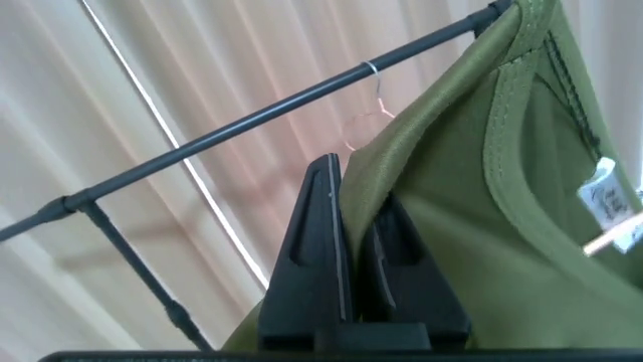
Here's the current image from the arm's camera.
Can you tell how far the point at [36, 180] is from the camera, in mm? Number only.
686
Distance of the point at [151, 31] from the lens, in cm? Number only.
64.4
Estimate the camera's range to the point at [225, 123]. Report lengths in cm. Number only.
74.9
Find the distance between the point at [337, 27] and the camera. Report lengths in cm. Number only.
72.9
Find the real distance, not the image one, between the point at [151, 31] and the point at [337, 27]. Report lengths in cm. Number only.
38.5
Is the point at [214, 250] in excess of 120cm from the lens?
Nope
